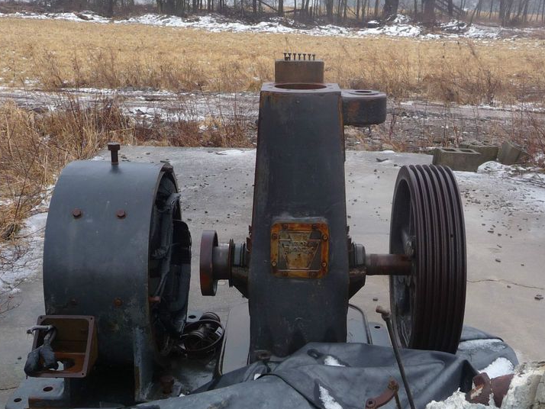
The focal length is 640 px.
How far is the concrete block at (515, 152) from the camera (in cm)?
784.8
